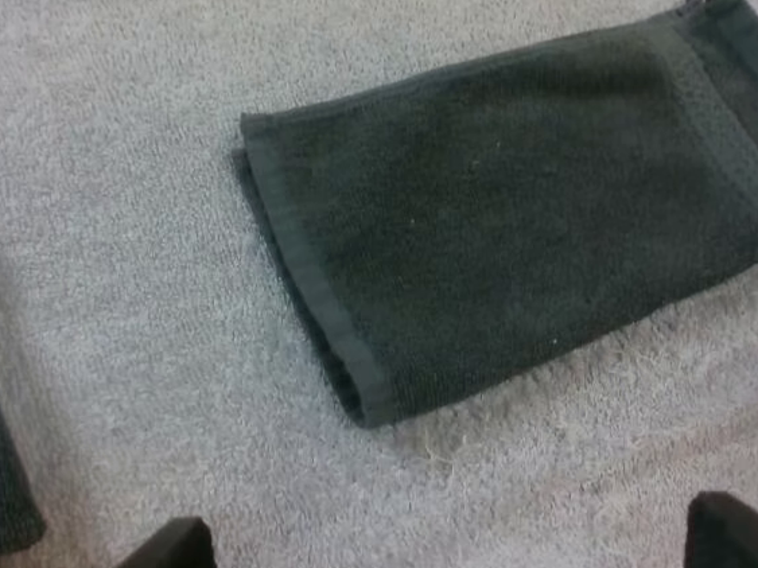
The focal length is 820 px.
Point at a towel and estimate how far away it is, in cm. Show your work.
Pixel: (528, 217)
Edge pixels: (510, 51), (601, 336)
Apparent size = sqrt((601 - 510)**2 + (336 - 51)**2) = 299 px
Actual size ~ 13.0 cm
Distance = focal length * actual size / apparent size = 820 * 13.0 / 299 = 35.7 cm
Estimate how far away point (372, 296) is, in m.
0.306
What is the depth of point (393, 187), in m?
0.318
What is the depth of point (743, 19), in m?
0.381
